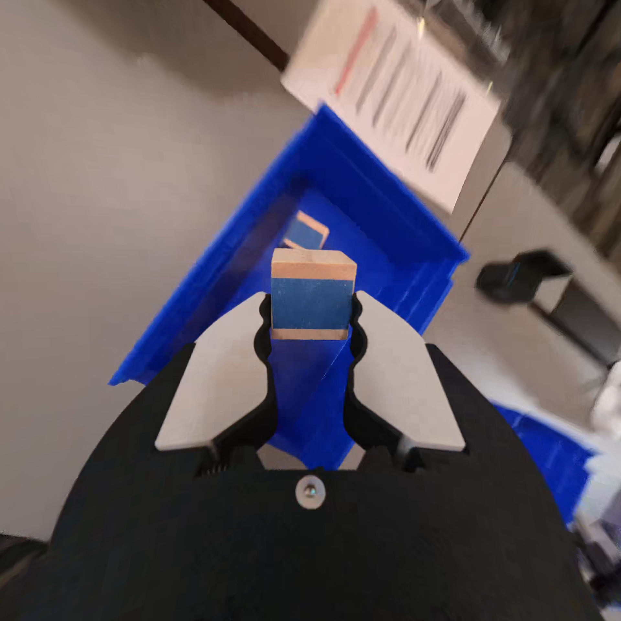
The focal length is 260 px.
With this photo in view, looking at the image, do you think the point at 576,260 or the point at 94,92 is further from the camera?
the point at 576,260

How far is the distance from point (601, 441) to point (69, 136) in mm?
1089

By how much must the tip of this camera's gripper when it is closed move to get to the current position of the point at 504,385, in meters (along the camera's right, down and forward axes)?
(0.367, 0.150, 0.349)

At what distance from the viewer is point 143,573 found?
0.040 m

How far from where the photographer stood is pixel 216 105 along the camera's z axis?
283mm

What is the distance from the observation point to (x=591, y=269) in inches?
20.96

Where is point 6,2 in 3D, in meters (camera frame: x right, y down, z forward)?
(-0.264, -0.268, 0.227)

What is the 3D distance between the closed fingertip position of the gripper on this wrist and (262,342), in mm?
53

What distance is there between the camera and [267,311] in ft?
0.410

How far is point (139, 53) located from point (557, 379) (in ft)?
2.740

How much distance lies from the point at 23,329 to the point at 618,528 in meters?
1.223

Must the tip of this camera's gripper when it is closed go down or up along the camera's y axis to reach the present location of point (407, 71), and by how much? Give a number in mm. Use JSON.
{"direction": "up", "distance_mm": 307}

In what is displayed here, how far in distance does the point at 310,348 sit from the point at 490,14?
6.035 ft

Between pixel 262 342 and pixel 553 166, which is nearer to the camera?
pixel 262 342

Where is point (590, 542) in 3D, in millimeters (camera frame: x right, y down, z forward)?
(574, 476, 535)

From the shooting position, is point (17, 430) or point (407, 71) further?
point (407, 71)

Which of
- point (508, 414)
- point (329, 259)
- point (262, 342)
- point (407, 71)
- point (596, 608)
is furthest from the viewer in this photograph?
point (508, 414)

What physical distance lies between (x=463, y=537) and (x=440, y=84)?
19.47 inches

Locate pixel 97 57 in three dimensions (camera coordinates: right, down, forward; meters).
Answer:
(-0.203, -0.242, 0.249)

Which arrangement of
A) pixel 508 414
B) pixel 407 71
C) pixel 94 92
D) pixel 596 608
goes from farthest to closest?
pixel 508 414, pixel 407 71, pixel 94 92, pixel 596 608

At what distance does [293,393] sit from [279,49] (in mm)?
408

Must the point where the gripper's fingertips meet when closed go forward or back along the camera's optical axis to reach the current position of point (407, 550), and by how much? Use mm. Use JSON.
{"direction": "back", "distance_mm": 102}

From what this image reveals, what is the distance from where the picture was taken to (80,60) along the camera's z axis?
0.245 meters

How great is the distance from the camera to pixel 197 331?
0.300 metres

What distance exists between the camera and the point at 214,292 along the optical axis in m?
0.301

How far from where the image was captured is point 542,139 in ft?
4.472

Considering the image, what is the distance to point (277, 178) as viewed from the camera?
0.242 metres
